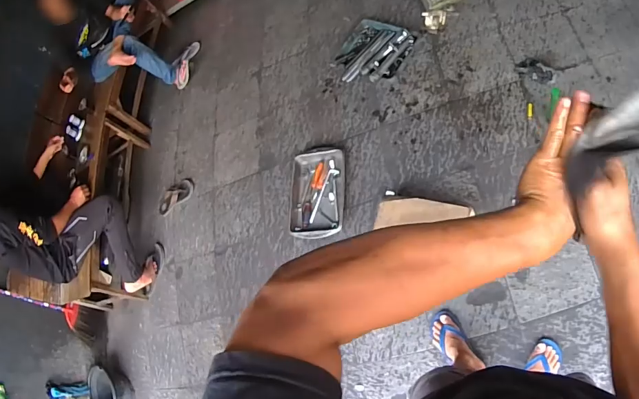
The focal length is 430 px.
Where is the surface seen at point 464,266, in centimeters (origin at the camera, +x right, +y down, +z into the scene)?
(11.6, 5.6, 33.0)

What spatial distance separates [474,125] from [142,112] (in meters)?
1.872

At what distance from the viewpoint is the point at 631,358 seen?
0.301m

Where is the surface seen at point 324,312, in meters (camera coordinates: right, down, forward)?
(0.000, 0.079, 0.295)

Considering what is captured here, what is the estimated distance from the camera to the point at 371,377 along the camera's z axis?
4.585 ft

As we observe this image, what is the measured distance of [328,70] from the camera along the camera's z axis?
185.9 cm

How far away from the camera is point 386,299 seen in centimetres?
30.4

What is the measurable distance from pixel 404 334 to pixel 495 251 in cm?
113.5

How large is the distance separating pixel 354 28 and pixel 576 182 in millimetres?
1707

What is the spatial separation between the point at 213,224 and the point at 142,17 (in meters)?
1.506

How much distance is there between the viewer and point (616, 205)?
0.331 meters

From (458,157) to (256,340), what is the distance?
4.339 feet

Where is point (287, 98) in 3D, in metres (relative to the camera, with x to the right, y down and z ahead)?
(-0.164, -0.454, 1.932)

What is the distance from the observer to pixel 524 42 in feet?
4.839

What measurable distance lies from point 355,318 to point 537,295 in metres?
1.141

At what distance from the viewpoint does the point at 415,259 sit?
0.322 m

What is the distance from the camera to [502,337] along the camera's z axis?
1.221m

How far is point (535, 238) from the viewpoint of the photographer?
0.343 m
